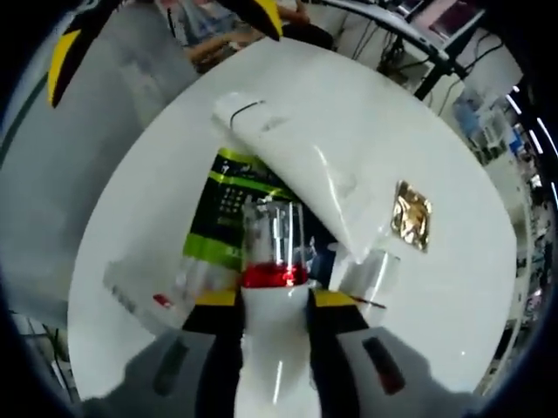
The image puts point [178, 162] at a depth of six inches.
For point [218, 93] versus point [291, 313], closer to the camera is point [291, 313].
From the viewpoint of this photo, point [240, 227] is five inches away.
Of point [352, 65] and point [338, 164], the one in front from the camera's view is point [338, 164].
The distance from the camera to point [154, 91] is six inches.
